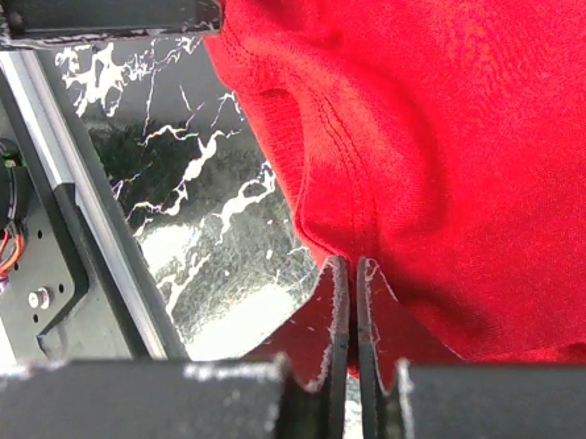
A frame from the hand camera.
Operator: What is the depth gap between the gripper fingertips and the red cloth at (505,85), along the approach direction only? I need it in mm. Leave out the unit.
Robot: 49
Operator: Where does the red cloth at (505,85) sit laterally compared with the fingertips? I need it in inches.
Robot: right 1.8
